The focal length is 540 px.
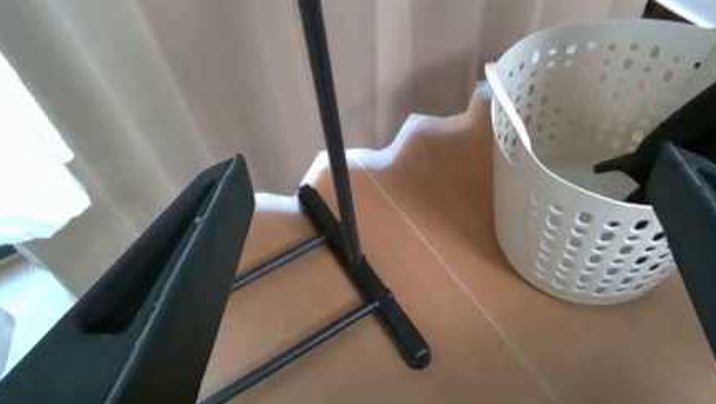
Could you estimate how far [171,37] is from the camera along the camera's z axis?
2.542 ft

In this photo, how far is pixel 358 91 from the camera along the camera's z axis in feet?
3.189

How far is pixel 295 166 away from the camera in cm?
103.4

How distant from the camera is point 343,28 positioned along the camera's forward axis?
34.05 inches

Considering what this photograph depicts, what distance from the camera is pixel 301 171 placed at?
41.68 inches

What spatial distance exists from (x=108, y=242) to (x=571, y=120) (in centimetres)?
83.5

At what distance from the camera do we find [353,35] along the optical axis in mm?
876

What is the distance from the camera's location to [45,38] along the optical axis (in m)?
0.629

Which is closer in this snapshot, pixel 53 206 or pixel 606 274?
pixel 53 206

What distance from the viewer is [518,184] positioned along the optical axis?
71.3 cm

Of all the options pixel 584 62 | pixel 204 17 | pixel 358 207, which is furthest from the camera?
pixel 358 207

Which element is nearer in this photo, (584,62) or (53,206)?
(53,206)

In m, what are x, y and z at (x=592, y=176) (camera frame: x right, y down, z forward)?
(0.467, -0.051, 1.040)

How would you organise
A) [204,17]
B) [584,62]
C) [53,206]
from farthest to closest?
1. [584,62]
2. [204,17]
3. [53,206]

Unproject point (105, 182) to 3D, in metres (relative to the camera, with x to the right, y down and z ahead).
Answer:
(-0.367, -0.028, 0.831)

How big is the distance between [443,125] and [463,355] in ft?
1.781

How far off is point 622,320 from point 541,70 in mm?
438

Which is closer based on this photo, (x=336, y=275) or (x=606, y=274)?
(x=606, y=274)

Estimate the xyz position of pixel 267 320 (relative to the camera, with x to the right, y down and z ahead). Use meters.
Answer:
(-0.151, 0.199, 0.939)

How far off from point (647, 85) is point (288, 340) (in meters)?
0.749

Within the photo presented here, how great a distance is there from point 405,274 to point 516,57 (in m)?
0.413

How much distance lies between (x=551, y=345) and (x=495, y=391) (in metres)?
0.123

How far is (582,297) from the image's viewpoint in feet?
2.799
